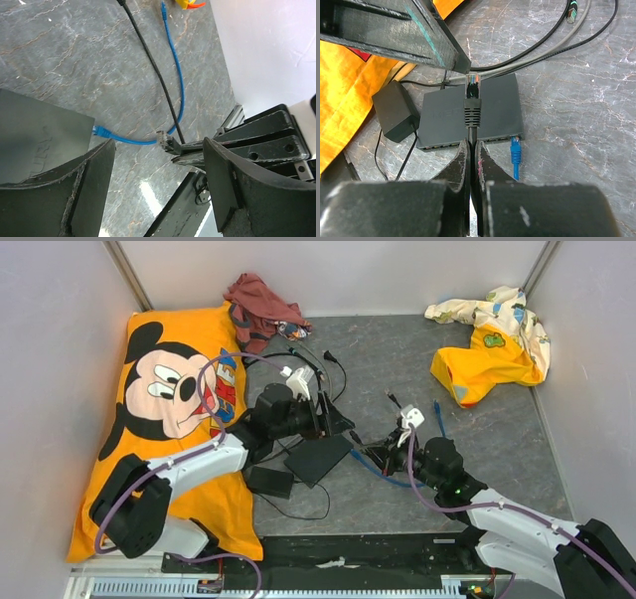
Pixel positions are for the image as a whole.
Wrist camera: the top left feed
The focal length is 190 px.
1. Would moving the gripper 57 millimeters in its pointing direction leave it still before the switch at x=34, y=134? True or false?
false
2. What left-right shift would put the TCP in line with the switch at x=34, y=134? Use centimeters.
12.6 centimeters to the left, roughly.
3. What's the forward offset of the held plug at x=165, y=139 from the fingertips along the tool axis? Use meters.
The held plug at x=165, y=139 is 0.010 meters ahead.
